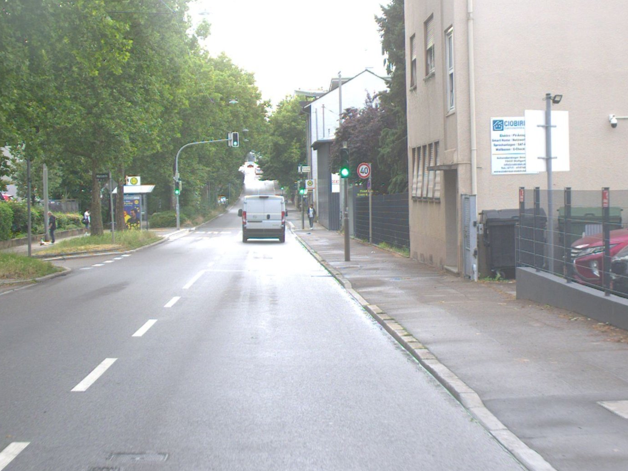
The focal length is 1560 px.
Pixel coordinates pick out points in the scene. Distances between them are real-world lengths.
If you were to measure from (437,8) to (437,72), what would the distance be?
1.62 metres

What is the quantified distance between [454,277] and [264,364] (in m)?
18.0

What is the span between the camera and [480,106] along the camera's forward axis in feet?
109

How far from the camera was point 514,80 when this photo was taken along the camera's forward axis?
33075 millimetres

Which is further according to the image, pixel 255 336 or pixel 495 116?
pixel 495 116

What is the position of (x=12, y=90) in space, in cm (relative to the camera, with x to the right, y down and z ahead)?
(-655, -313, 3390)

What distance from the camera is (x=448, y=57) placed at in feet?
128

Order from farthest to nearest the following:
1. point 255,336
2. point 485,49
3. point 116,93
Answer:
point 116,93 → point 485,49 → point 255,336

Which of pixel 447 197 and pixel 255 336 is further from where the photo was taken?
pixel 447 197

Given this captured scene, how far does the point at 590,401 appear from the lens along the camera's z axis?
12.4m

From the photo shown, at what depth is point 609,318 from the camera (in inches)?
772

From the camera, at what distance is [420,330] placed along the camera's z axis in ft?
63.5

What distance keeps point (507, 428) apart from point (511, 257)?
21054mm

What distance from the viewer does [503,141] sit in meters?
33.1

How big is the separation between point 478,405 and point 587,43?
21.7 metres

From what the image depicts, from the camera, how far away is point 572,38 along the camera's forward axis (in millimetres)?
33049

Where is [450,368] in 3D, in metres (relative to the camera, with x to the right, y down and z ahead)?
(1.33, 1.28, 15.22)

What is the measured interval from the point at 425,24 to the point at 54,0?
10.6m

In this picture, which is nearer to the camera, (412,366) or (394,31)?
(412,366)

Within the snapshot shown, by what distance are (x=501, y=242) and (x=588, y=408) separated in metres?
20.3

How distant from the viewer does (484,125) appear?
33.0 metres

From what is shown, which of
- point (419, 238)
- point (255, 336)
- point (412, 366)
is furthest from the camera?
point (419, 238)

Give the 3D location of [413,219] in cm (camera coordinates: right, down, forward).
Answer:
(314, -48, 4946)
